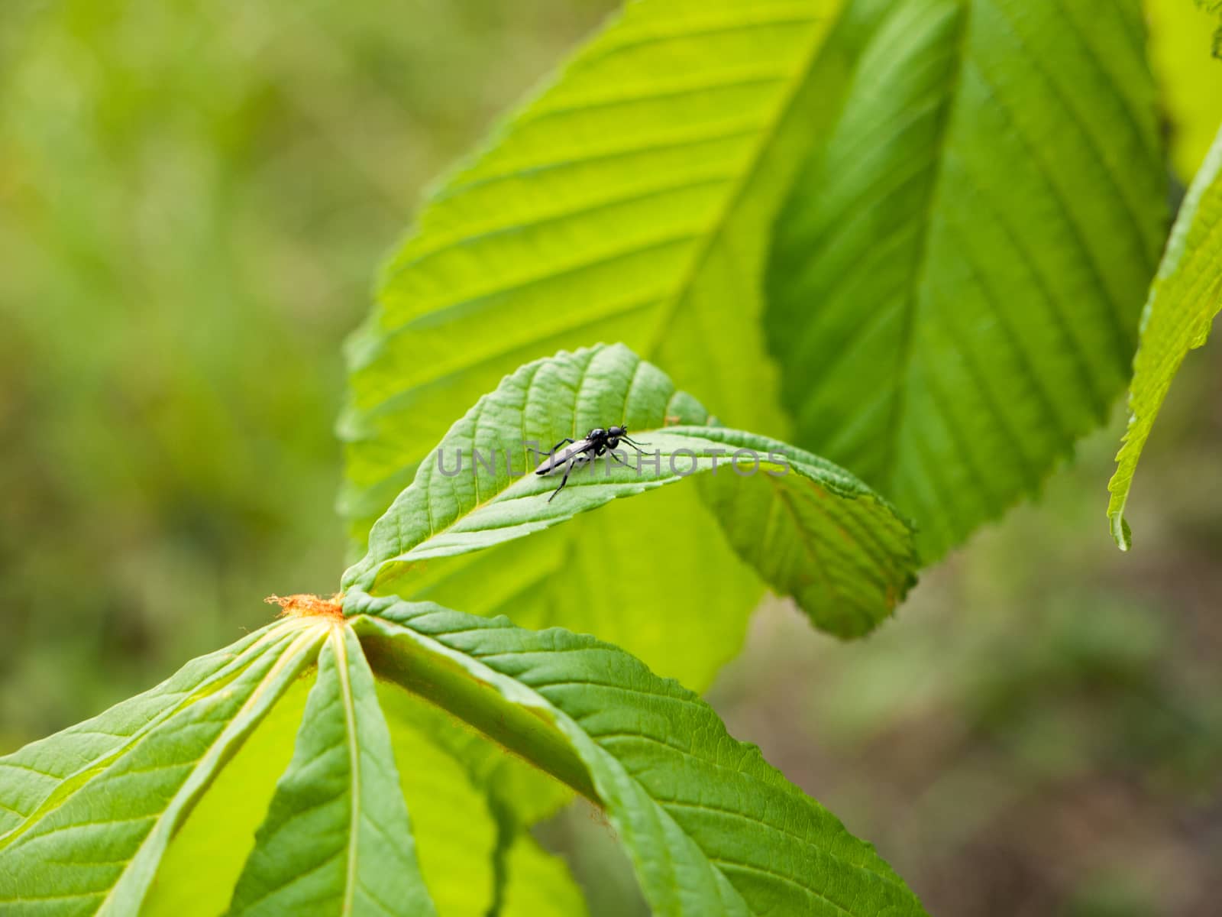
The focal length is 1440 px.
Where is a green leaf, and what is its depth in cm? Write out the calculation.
Position in the image: (608, 389)
Edge pixels: (421, 468), (906, 531)
Span in the image = sqrt((906 - 421)**2 + (531 - 468)**2) = 489 px
Actual span ~ 4.4 cm
Depth = focal length * actual span / span in the image = 1440 * 4.4 / 489 = 13.0 cm
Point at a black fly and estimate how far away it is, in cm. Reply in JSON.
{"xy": [583, 452], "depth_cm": 13.3}
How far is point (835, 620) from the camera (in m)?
0.142
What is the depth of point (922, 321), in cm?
15.7
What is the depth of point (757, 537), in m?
0.143
